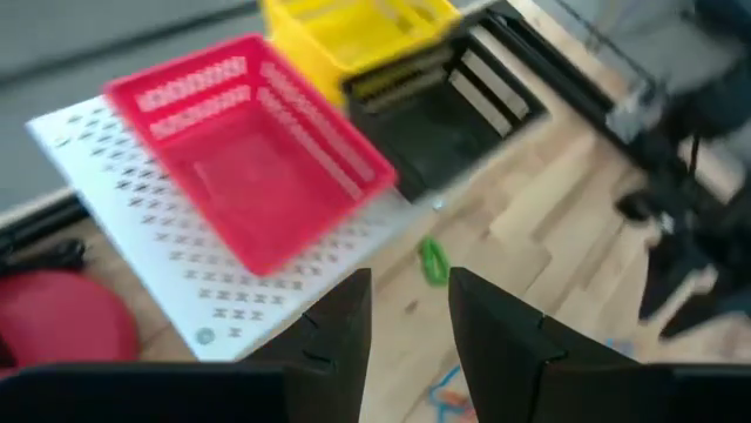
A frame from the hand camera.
Please say if the holey plastic red basket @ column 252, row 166 is on the left or right of the tool. Answer: left
Suppose you drive the end effector forward by 20 inches. Would you still come up short of the holey plastic red basket? Answer: no
